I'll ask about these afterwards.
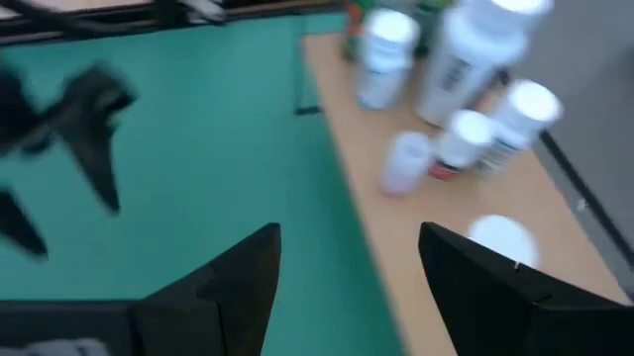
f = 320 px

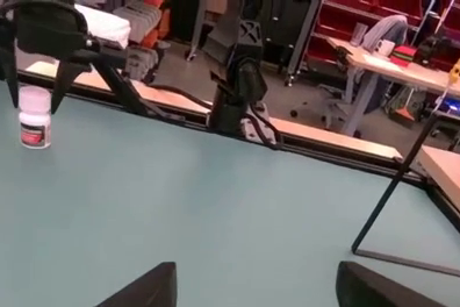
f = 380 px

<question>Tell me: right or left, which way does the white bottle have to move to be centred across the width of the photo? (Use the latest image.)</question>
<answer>Right.</answer>
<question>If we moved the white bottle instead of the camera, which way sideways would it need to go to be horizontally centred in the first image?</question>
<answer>Left.</answer>
